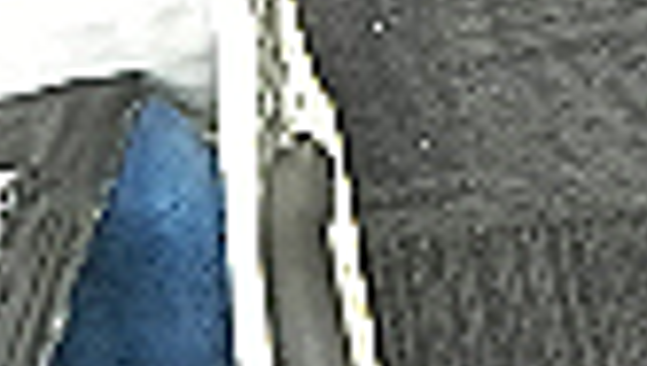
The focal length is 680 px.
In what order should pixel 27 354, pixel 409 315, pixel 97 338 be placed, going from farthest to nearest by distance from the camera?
pixel 409 315 → pixel 97 338 → pixel 27 354

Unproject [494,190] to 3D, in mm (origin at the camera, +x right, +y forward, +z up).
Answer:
(78, 332, -3)

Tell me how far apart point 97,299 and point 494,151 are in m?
0.206

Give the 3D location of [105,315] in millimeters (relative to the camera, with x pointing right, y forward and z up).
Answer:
(-66, 201, -40)

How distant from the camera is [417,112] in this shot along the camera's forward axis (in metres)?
0.345

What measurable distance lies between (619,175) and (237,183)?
0.703ft

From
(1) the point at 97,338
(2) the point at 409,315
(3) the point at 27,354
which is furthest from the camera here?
(2) the point at 409,315

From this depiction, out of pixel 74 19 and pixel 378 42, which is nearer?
pixel 74 19

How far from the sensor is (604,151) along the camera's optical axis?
328 mm

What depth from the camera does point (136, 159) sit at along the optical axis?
22.7cm

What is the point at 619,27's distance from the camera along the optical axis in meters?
0.339

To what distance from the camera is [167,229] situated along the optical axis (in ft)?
0.728

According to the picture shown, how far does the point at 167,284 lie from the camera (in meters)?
0.215

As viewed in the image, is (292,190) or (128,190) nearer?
(292,190)

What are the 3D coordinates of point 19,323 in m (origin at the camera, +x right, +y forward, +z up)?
(-0.075, 0.161, -0.035)

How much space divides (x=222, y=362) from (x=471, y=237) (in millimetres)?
154

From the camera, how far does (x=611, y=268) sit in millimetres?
317

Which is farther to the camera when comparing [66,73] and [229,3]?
[66,73]

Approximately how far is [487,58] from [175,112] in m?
0.164

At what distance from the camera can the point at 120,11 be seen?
21.0 centimetres

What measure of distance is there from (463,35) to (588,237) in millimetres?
112

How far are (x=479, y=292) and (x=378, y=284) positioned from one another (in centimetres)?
4.5

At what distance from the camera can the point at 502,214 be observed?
329 mm
